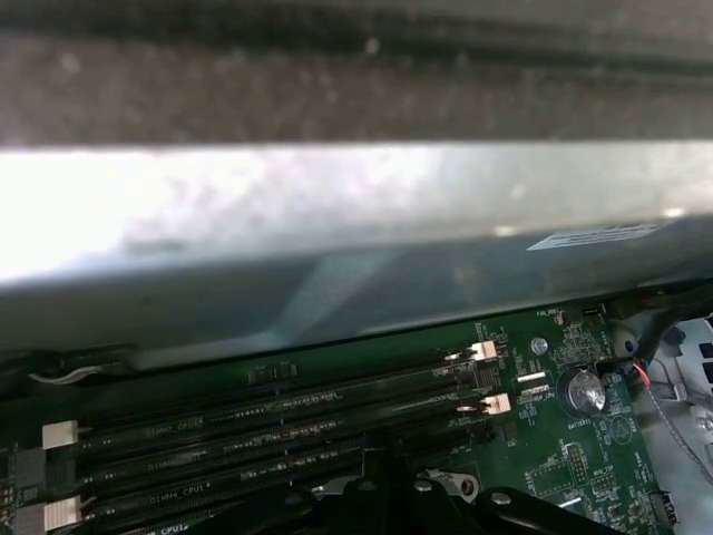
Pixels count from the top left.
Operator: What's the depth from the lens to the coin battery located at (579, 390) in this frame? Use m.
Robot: It's about 0.191 m away.
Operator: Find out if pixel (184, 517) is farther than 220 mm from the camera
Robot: No.
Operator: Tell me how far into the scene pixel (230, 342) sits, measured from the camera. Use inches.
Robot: 5.8 in.
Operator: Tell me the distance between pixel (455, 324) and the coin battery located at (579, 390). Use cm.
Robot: approx 6.3 cm
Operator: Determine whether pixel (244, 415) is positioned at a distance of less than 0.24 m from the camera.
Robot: Yes.
